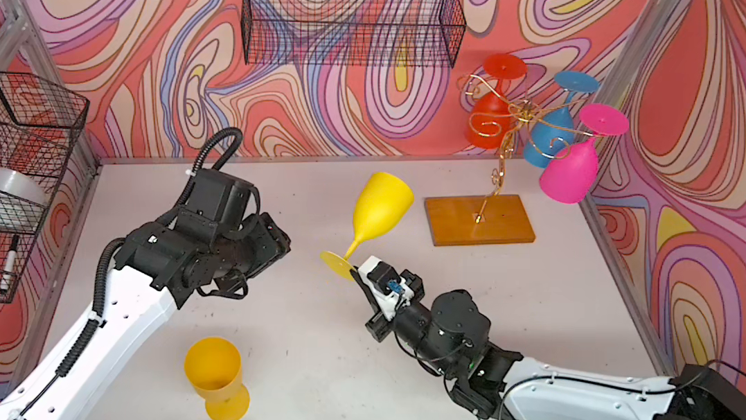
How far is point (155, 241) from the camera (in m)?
0.511
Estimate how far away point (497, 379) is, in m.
0.617
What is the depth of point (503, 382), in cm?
60.8
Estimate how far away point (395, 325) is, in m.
0.707
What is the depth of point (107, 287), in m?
0.480
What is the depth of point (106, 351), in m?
0.443
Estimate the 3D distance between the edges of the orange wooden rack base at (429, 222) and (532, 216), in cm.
22.6
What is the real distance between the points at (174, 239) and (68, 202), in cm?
79.3
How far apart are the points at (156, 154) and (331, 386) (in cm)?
72.2
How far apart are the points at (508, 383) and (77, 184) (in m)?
1.050
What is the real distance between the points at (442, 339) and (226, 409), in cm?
42.3
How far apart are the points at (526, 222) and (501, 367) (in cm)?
55.0
